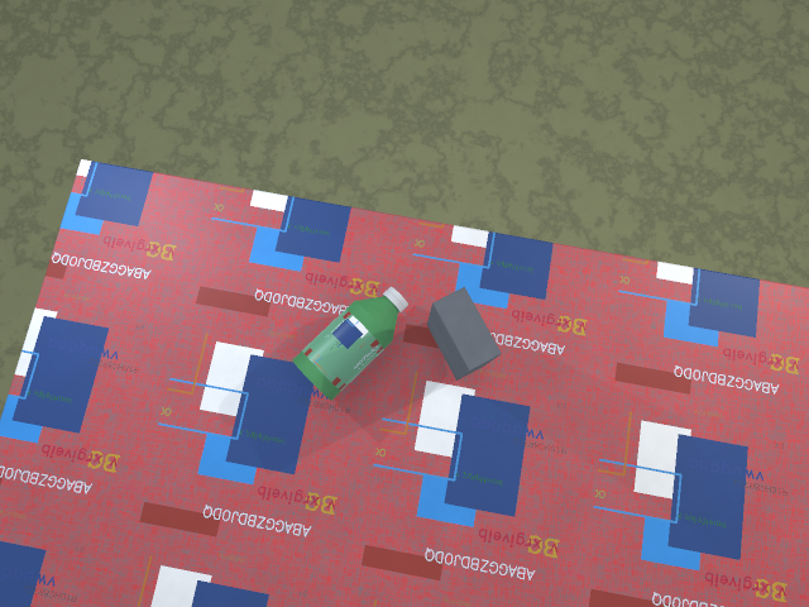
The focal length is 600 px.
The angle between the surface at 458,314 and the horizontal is 0°.
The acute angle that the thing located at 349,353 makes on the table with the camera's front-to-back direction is 44°.
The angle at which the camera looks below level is 79°.
